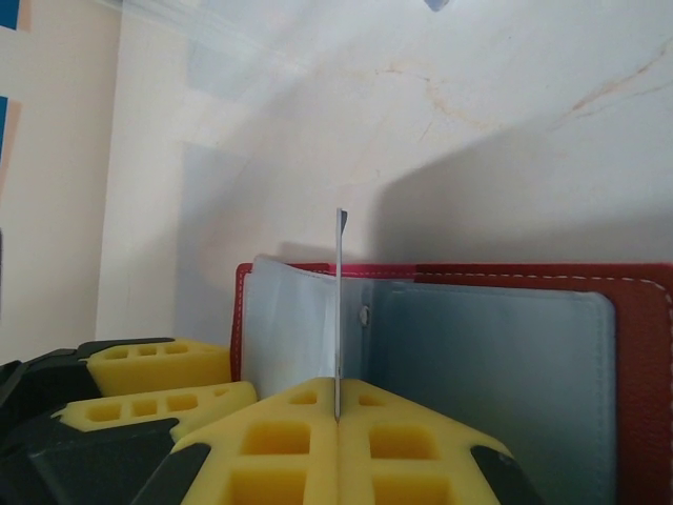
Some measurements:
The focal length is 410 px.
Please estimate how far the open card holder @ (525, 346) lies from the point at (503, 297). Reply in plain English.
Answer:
The distance of the open card holder @ (525, 346) from the point at (503, 297) is about 11 millimetres.
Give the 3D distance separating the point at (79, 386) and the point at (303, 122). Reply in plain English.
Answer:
Measured in 3D, the distance from the point at (79, 386) to the point at (303, 122) is 140 millimetres.
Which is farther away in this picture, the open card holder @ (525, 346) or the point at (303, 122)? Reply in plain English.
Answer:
Between the open card holder @ (525, 346) and the point at (303, 122), the more distant from the lens is the point at (303, 122).
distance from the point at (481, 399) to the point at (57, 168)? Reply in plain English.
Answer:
Measured in 3D, the distance from the point at (481, 399) to the point at (57, 168) is 717 millimetres.
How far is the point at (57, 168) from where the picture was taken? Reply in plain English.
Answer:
The z-distance from the camera to the point at (57, 168) is 623 millimetres.
